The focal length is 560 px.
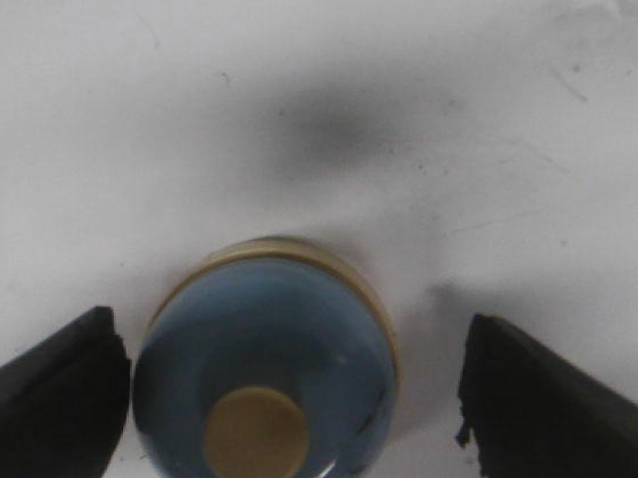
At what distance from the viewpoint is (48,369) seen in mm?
83

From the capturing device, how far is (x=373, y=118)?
0.145 m

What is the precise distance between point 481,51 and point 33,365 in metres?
0.122

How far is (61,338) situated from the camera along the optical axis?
0.091 m

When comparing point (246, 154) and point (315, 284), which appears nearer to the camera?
point (315, 284)

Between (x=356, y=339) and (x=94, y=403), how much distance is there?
0.172 ft

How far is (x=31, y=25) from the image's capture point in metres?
0.143

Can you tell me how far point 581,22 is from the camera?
143 mm

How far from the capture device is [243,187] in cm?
14.6

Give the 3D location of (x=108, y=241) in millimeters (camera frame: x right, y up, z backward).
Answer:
(-55, -1, -147)

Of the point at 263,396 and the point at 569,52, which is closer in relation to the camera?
the point at 263,396

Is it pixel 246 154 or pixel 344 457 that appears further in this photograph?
pixel 246 154

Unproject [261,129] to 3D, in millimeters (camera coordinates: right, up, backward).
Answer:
(-15, 28, -145)

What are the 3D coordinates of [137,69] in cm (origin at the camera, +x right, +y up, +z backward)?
(-4.7, 4.4, -14.4)

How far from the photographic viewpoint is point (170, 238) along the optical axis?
0.482 feet

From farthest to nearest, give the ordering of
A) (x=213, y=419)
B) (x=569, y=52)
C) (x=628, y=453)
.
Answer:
(x=569, y=52) > (x=213, y=419) > (x=628, y=453)

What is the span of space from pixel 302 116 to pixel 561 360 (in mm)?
85

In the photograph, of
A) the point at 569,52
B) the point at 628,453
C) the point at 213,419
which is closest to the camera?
the point at 628,453

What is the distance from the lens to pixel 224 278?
121 mm

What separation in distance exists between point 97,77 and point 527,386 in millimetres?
123

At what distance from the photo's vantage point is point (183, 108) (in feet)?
0.474

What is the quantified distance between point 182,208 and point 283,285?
1.68 inches

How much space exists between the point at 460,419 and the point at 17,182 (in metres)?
0.131
